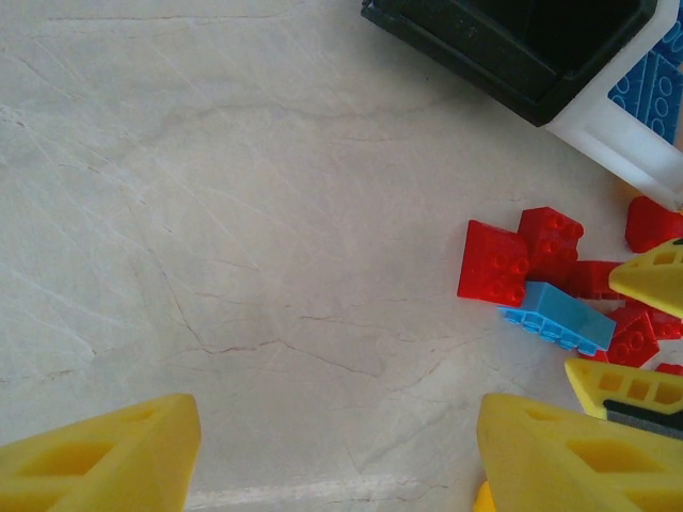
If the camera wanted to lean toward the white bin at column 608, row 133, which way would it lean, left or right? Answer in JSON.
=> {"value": "right"}
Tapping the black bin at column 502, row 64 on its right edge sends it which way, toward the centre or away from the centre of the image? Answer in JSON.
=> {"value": "toward the centre"}
